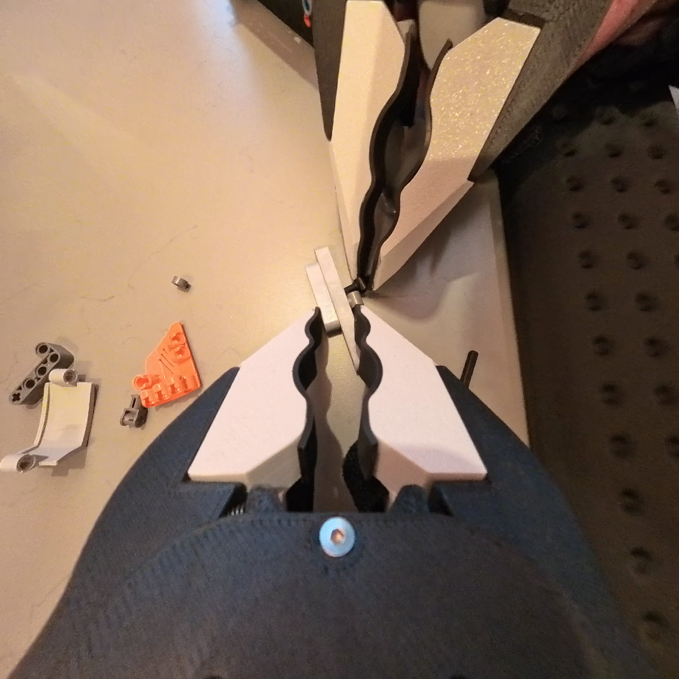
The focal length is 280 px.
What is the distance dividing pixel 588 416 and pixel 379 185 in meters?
0.138

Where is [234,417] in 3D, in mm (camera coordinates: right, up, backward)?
(-28, -21, -76)

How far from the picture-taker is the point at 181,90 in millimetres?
192

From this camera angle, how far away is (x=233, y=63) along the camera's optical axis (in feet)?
0.644

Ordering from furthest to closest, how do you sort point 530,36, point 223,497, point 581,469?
point 581,469, point 530,36, point 223,497

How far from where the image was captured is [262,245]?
0.167m

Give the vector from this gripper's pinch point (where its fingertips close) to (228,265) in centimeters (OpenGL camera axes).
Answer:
(-6.4, 2.7, -1.3)

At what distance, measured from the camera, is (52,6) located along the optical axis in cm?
20.9

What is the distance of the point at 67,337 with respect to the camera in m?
0.157

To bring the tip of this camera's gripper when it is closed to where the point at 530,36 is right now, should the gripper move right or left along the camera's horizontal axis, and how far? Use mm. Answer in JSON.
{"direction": "right", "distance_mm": 56}

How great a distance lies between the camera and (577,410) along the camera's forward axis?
0.420ft

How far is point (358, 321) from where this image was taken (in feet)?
0.409

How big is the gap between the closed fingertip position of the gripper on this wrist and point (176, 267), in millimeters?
99

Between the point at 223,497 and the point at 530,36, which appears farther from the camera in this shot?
the point at 530,36

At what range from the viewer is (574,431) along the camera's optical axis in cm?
12.7

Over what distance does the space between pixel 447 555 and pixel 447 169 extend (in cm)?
11.9

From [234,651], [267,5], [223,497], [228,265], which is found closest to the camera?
[234,651]

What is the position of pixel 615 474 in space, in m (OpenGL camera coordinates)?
(0.117, -0.057, -0.120)

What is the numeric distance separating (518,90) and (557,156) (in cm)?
9.2

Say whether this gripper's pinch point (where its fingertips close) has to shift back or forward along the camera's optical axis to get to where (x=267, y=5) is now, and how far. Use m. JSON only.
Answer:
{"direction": "forward", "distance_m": 0.052}

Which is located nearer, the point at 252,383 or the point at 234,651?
the point at 234,651

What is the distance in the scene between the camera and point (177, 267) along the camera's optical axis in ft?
0.541

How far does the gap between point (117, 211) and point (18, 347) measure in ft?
0.307

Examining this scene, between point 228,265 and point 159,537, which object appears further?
point 228,265

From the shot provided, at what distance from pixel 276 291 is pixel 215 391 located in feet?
0.288

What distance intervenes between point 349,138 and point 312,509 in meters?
0.166

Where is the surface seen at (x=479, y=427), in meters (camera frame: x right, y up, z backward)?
(0.036, -0.023, -0.073)
